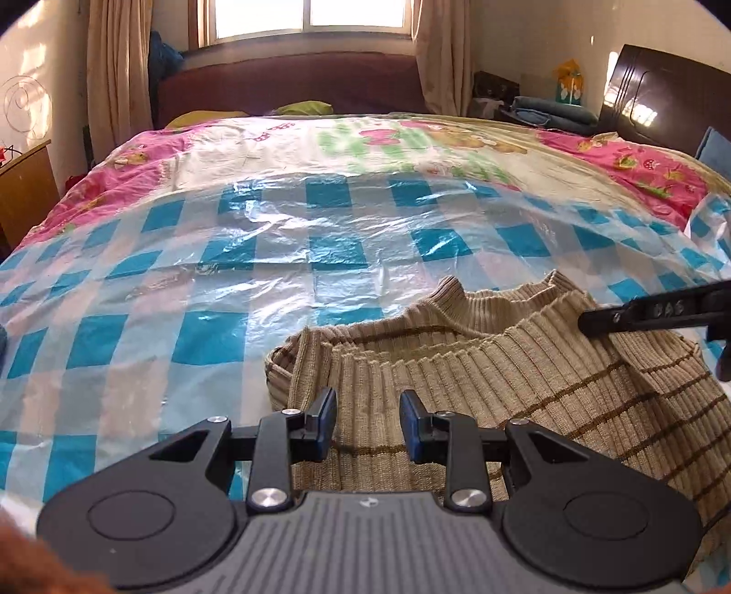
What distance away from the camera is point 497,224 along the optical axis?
0.396 metres

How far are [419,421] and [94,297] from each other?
32.3 cm

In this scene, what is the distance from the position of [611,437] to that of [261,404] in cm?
21.8

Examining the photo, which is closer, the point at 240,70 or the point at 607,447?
the point at 607,447

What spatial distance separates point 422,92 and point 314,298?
6.349 feet

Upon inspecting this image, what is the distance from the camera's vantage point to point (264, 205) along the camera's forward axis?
384mm

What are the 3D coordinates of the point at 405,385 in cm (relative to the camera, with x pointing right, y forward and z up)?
(2.3, 20.6, -4.2)

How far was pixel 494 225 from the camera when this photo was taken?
0.393 meters

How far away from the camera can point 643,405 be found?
0.156 m

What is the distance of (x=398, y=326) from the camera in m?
0.241

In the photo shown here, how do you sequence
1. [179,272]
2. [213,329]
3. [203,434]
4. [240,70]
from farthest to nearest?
1. [240,70]
2. [179,272]
3. [213,329]
4. [203,434]

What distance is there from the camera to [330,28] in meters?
1.479

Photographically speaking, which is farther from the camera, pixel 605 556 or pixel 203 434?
pixel 203 434

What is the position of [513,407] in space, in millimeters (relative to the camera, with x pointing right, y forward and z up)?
(87, 186, -54)

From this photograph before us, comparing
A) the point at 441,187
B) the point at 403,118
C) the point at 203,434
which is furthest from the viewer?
the point at 403,118

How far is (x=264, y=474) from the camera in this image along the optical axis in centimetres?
6.9

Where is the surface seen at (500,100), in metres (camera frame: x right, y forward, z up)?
(0.772, 1.577, 1.269)

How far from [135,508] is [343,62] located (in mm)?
2110

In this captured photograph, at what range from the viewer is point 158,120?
60.21 inches

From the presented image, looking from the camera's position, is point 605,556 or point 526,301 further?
point 526,301

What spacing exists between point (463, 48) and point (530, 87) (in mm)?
497

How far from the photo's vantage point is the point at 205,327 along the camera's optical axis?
24.4cm

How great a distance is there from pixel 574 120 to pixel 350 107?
1.210 meters
